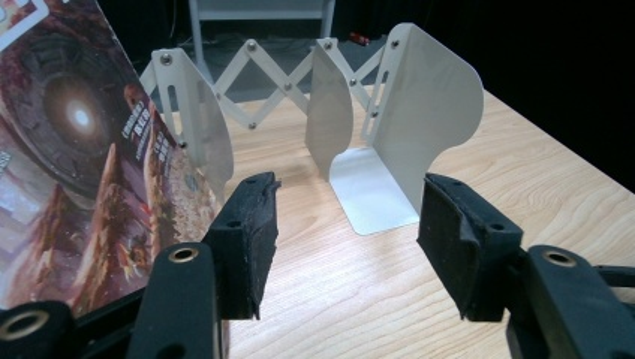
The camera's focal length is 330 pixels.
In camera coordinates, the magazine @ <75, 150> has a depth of 18.9 centimeters.
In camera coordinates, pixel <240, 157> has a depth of 40.6 centimeters.
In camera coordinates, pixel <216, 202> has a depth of 35.0 centimeters.
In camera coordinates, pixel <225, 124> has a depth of 23.3 centimeters.
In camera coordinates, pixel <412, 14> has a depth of 236.2 centimeters.
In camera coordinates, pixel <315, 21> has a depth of 219.0 centimeters.
